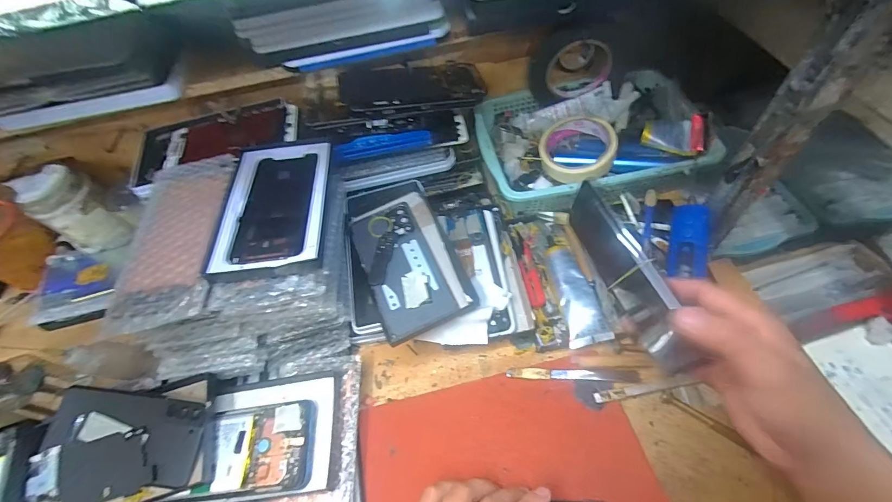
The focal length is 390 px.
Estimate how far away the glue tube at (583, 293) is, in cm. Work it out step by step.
Edges: (563, 247), (590, 345)
Physical size across the line of sight ≈ 11.2 cm
Apparent size = √((590 - 563)² + (345 - 247)²) = 102 px
Depth = focal length × physical size / apparent size = 390 × 11.2 / 102 = 42.8 cm
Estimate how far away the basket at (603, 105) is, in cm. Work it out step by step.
Edges: (486, 180), (716, 132)
Physical size across the line of sight ≈ 31.7 cm
Apparent size = √((716 - 486)² + (180 - 132)²) = 235 px
Depth = focal length × physical size / apparent size = 390 × 31.7 / 235 = 52.6 cm
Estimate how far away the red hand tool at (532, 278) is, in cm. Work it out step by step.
Edges: (522, 242), (542, 307)
Physical size across the line of sight ≈ 8.1 cm
Apparent size = √((542 - 522)² + (307 - 242)²) = 68 px
Depth = focal length × physical size / apparent size = 390 × 8.1 / 68 = 46.5 cm
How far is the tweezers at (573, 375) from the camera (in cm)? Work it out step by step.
Edges: (506, 371), (640, 377)
Physical size across the line of sight ≈ 13.8 cm
Apparent size = √((640 - 506)² + (377 - 371)²) = 134 px
Depth = focal length × physical size / apparent size = 390 × 13.8 / 134 = 40.2 cm
